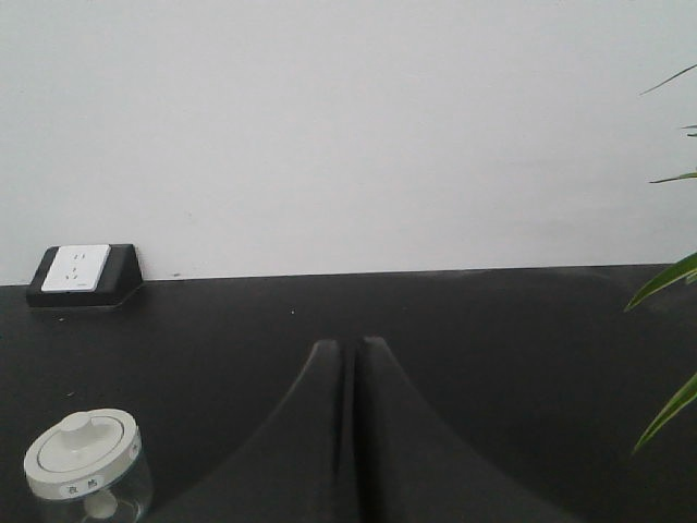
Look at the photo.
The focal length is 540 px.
1. Estimate the distance that separates pixel <281, 232> and pixel <219, 132>. (Unit: centimetres) Tell me briefly.
It's about 17.9 centimetres.
2. Can you measure pixel <497, 223> to pixel <273, 420>? (Unit: centimetres) Tell me briefly.
About 76.9 centimetres apart.
3. Range to pixel <273, 420>? (Unit: centimetres) Tell me briefly.
8.6 centimetres from the camera.
4. From this vantage point, how far off is pixel <219, 132>? (Unit: centimetres) Tell me briefly.
The camera is 79.3 centimetres from pixel <219, 132>.
5. Is pixel <281, 232> at less than 100 centimetres from the camera? Reply YES or NO.
YES
6. What's the camera depth reading for pixel <497, 223>? (Unit: centimetres) Tell me briefly.
I'd estimate 81.7 centimetres.
7. From where this photo was taken, how far away is pixel <610, 327>? (Unit: centimetres) Tell me briefly.
Depth: 66.2 centimetres.
